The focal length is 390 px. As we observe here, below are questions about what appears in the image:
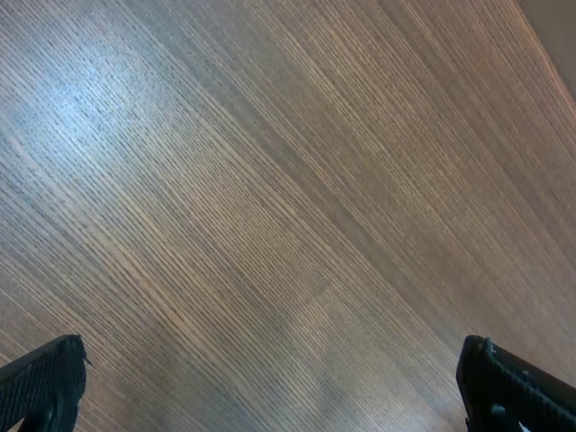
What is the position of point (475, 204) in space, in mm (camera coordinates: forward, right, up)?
(324, 154, 9)

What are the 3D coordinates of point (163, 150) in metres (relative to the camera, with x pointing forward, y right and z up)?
(0.248, -0.080, 0.042)

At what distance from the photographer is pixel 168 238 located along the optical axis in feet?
0.814

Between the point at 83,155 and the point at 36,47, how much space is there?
0.069m

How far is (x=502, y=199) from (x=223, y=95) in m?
0.244

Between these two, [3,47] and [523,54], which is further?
[523,54]

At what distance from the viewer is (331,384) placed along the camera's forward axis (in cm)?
28.3

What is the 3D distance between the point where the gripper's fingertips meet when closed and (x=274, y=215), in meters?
0.179

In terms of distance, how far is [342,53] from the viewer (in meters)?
0.288

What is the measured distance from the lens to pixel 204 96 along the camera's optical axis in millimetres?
256

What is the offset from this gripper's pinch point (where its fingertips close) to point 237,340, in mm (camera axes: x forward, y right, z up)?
(167, -30, -50)

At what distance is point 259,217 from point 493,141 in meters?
0.212

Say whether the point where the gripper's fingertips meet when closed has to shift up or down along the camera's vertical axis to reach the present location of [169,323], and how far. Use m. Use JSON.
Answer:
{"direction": "down", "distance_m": 0.035}

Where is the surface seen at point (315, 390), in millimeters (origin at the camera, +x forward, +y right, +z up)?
(279, 19, -125)

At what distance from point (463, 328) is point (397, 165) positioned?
144mm

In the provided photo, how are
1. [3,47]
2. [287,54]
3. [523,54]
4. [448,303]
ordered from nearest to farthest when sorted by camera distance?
[3,47]
[287,54]
[448,303]
[523,54]

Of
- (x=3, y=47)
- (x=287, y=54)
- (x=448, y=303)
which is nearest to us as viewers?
(x=3, y=47)

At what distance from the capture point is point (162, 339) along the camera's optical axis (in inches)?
9.70

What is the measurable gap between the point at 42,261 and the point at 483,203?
325mm

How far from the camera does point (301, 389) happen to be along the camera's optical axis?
0.276 metres

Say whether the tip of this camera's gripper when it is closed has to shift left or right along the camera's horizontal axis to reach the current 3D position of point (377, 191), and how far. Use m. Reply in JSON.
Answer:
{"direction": "right", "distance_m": 0.071}

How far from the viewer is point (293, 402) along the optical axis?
274 millimetres

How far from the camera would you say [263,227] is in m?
0.268

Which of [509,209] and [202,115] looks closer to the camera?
[202,115]

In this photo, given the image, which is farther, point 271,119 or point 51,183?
point 271,119

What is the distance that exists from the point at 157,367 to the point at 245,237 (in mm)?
101

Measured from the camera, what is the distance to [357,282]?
290 mm
